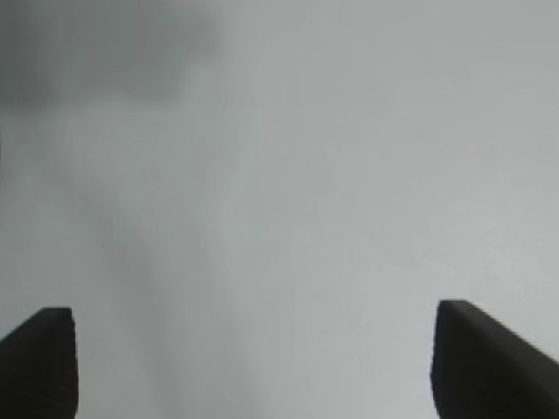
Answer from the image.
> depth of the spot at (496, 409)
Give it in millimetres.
roughly 98mm
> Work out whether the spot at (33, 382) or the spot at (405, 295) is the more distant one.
the spot at (405, 295)
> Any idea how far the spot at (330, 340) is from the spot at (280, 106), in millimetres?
roughly 142mm
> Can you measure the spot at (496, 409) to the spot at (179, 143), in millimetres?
roughly 264mm
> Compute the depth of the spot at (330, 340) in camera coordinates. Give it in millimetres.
roughly 372mm
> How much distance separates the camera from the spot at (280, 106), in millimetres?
roughly 338mm
